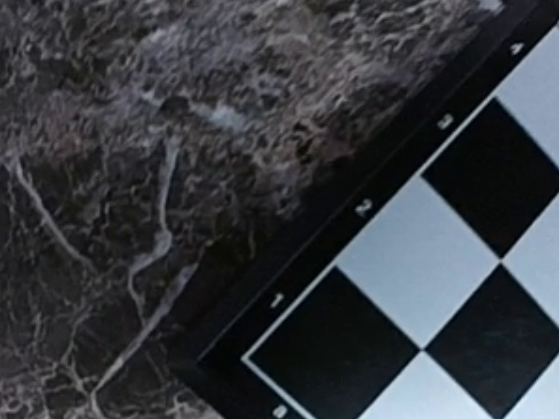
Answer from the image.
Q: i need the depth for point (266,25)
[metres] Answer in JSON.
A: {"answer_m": 0.177}
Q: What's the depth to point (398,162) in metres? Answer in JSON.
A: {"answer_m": 0.162}
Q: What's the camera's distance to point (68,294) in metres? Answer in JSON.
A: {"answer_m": 0.167}
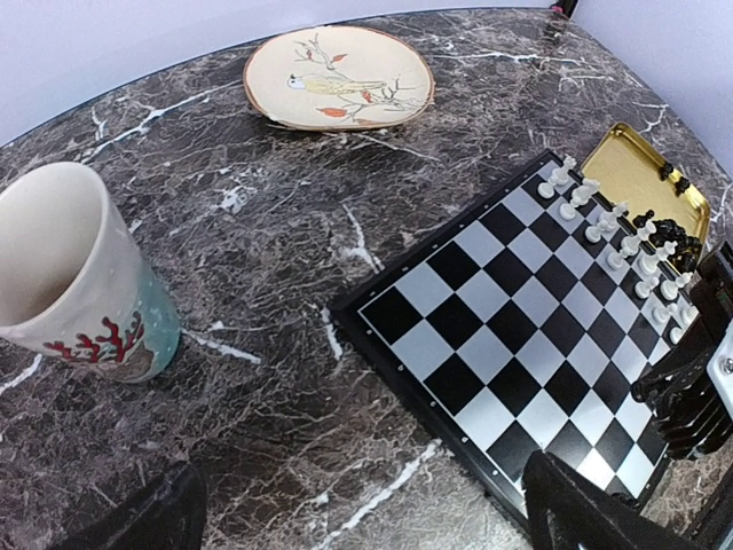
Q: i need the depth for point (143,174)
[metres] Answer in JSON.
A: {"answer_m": 0.325}
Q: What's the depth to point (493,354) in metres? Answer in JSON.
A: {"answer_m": 0.258}
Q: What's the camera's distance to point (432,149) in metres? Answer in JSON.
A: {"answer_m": 0.362}
